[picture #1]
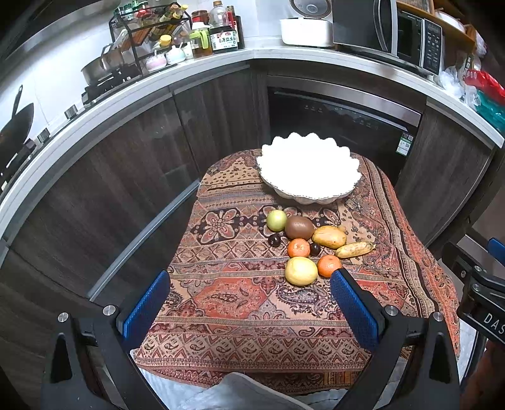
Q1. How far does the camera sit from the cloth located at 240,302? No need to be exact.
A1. around 34 centimetres

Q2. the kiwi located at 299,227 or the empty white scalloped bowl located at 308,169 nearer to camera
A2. the kiwi

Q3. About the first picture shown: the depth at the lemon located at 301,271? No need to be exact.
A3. around 33 centimetres

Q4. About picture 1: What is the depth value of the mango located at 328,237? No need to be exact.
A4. around 38 centimetres

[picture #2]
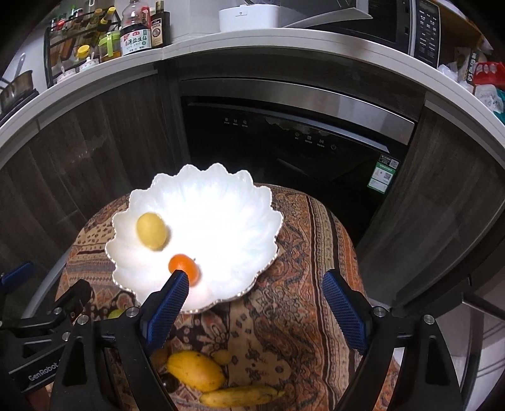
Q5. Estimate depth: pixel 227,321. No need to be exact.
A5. around 24 centimetres

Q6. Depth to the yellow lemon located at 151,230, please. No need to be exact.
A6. around 27 centimetres

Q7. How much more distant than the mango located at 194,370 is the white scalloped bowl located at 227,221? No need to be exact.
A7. around 18 centimetres

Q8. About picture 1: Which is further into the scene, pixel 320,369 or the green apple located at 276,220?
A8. the green apple located at 276,220

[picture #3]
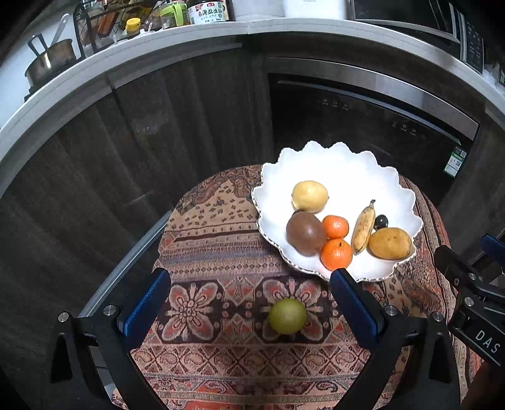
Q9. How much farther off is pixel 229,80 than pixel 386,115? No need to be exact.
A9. around 8 centimetres

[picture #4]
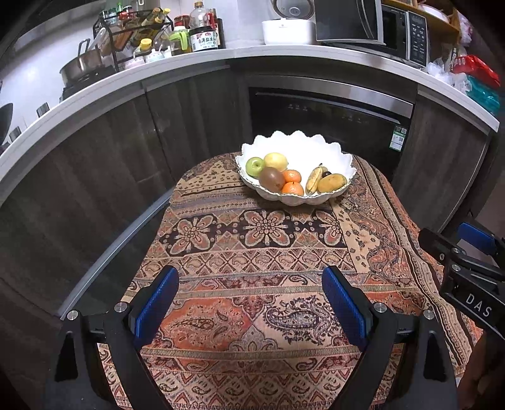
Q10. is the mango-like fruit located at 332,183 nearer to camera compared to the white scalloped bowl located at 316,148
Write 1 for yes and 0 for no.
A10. 1

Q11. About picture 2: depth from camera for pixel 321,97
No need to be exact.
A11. around 30 centimetres

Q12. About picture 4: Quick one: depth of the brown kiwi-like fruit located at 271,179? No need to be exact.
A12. around 40 centimetres

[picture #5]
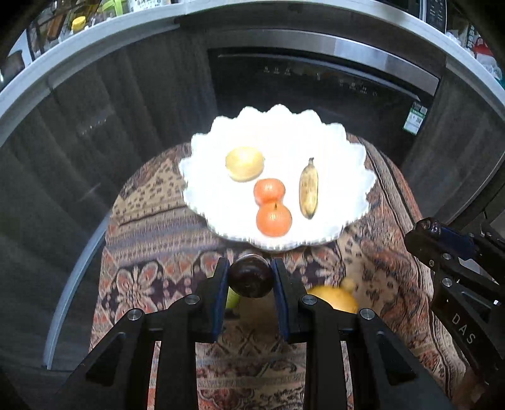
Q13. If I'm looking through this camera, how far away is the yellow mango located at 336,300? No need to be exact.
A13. around 18 centimetres

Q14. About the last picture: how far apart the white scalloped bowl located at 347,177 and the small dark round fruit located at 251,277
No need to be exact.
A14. around 25 centimetres

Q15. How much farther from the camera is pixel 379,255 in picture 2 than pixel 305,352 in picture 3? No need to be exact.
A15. 28 centimetres

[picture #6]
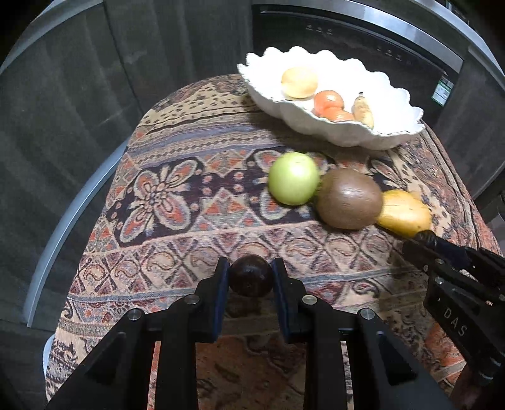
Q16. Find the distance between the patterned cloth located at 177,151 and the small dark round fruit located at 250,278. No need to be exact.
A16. around 19 centimetres

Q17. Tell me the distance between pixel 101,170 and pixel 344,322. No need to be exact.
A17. around 43 centimetres

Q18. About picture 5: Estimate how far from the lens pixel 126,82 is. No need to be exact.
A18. around 28 centimetres

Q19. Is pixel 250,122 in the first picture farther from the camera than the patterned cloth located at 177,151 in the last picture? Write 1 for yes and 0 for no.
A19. 1

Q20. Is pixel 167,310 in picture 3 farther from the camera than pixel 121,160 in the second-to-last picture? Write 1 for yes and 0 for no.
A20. 0

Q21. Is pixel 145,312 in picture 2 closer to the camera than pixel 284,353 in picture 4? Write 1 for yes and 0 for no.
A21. 1

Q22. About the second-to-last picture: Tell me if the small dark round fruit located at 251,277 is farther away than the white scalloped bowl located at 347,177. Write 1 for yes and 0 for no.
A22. 0

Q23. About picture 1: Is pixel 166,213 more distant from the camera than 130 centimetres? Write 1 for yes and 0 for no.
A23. 0

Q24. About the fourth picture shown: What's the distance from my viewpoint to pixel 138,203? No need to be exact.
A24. around 48 centimetres

